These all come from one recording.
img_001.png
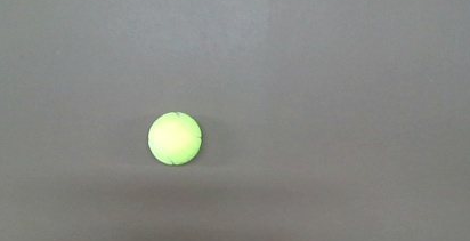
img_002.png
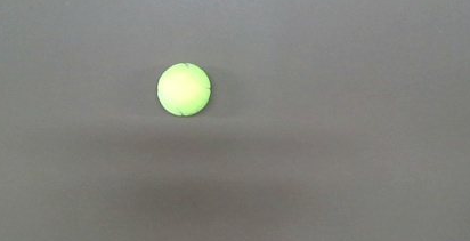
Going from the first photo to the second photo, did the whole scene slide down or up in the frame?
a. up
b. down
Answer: a. up
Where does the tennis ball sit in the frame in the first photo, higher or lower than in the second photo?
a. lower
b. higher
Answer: a. lower
